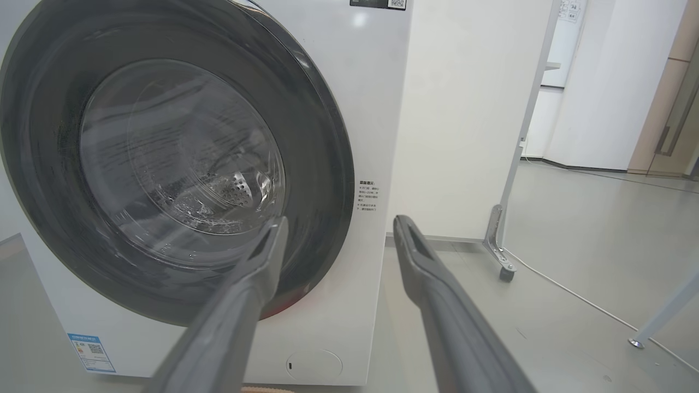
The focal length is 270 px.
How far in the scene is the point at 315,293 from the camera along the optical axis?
18.65 inches

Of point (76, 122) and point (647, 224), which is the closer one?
point (76, 122)

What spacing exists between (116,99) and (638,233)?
2204mm

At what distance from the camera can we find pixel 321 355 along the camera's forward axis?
539 mm

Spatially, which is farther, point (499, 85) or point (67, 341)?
point (499, 85)

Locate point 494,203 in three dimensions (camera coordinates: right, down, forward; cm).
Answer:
(56.4, -5.4, 104.6)

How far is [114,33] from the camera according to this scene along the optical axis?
0.299 metres

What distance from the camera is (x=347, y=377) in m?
0.574

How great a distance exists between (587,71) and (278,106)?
12.431 feet

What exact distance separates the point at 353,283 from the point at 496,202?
32.48 inches

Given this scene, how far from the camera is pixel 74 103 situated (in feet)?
1.109

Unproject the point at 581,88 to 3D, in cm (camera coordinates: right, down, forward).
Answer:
(249.7, -138.7, 280.3)

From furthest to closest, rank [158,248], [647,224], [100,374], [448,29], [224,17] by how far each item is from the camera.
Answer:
1. [647,224]
2. [448,29]
3. [100,374]
4. [158,248]
5. [224,17]

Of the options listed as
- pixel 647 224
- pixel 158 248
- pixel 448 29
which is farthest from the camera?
pixel 647 224

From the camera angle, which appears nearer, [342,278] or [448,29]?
[342,278]

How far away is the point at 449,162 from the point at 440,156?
3.9 centimetres

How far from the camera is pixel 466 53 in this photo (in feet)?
2.781

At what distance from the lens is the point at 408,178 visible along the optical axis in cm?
101.8

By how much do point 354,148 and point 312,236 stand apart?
14.2cm

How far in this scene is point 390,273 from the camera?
101.1 centimetres

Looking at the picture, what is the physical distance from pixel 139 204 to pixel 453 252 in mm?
1074

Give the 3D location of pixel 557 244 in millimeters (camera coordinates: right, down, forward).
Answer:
(987, 133, 1262)

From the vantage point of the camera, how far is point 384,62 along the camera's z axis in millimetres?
337
